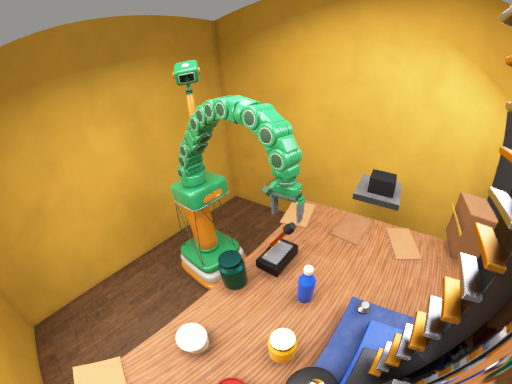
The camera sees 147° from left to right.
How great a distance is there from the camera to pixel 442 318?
12.2 centimetres

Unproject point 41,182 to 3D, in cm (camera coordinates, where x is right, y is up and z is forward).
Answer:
(-171.4, 7.6, 93.1)

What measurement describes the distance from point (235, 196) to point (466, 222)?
2.630 metres

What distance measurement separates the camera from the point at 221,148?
244.3cm

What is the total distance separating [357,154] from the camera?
154.3cm

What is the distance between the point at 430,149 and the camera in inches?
43.25

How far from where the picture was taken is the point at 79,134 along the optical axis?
1.136 metres

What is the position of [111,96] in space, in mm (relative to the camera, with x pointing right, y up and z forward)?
(-1241, 820, 1265)

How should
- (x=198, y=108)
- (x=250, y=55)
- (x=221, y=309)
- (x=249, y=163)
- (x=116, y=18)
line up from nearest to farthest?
(x=221, y=309), (x=198, y=108), (x=116, y=18), (x=250, y=55), (x=249, y=163)

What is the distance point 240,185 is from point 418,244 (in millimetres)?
2253

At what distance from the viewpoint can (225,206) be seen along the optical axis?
2.628m

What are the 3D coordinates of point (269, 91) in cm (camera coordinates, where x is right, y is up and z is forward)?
(13.4, 99.7, 181.2)

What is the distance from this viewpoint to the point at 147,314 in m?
1.229

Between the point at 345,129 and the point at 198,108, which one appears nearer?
the point at 198,108

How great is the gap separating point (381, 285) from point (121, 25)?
2525 mm

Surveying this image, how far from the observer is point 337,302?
56.7 cm

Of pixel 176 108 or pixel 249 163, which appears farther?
pixel 249 163

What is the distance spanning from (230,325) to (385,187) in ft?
3.513

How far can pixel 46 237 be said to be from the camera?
1003 mm

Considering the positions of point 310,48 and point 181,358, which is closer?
point 181,358

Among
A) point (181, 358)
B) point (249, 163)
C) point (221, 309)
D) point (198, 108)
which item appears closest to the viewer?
point (181, 358)

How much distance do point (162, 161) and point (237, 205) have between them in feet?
3.764

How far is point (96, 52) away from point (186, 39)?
3.177ft
